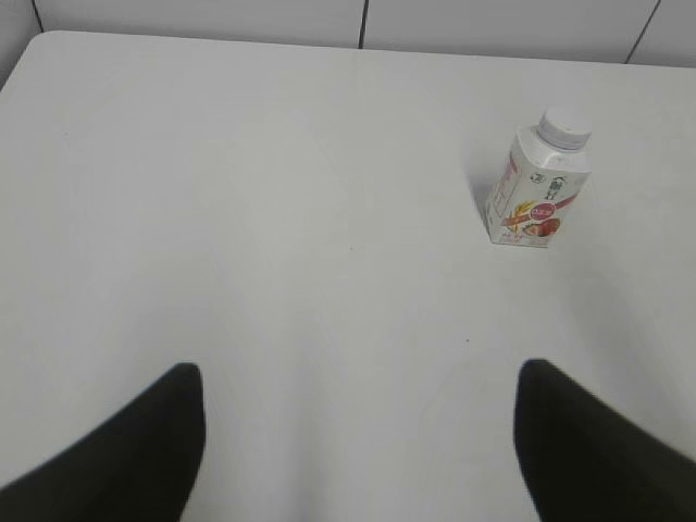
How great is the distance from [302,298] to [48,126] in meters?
0.326

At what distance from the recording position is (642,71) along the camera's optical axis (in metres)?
0.732

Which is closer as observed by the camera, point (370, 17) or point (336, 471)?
point (336, 471)

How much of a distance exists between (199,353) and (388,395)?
0.137m

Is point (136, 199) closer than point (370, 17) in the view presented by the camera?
Yes

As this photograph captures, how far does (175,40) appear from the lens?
2.199 ft

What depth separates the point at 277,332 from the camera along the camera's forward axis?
40.0cm

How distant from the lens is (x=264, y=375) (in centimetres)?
37.6

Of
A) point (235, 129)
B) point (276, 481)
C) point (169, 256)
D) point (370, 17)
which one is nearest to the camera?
point (276, 481)

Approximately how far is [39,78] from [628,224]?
632mm

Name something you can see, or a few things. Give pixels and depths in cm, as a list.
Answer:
- cap [566, 127]: 41.9 cm

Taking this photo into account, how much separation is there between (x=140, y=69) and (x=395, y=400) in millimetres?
481

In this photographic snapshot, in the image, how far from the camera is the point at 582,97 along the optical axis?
0.674 m

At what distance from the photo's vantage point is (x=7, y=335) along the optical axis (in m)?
0.379

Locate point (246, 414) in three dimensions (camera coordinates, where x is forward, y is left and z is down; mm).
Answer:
(355, 67, 114)

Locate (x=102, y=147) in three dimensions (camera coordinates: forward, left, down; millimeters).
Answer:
(523, 238, -93)

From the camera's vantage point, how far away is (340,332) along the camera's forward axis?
0.405 metres

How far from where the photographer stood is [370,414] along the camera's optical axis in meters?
0.363
